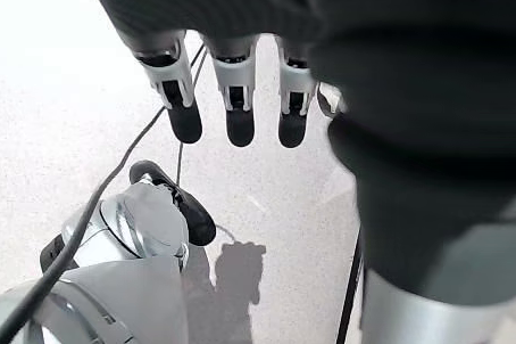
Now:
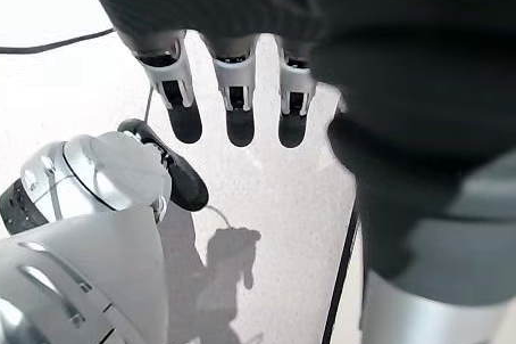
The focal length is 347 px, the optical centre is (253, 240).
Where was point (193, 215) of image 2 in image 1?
[206, 249]
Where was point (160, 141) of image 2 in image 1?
[170, 181]
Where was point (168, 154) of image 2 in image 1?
[178, 193]
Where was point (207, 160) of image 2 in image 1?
[214, 196]
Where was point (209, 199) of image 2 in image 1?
[216, 233]
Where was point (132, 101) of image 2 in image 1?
[143, 145]
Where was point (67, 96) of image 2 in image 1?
[82, 141]
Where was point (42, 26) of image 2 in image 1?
[60, 79]
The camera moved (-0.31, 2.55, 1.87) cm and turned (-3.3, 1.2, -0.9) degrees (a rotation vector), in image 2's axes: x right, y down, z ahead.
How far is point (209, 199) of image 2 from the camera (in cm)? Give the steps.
Same point in image 1: (216, 233)
Lens distortion: small
Corrected for the turn = (216, 233) rotated by (3.3, -1.2, 0.9) degrees = (209, 212)
Disparity in y = 212 - 199 = 13 px
Pixels from centre = 212 - 240 = -28 px
Depth = (focal length · move down - pixels from centre · move ahead) / disparity = (347 · 2.55 - (-28) · 1.87) / 13 = (884.85 - (-52.36)) / 13 = 937.21 / 13 = 72.1 cm
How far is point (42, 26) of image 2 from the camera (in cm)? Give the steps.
Same point in image 1: (60, 79)
Lens distortion: too large to triangulate
Estimated depth ≈ 57.5 cm
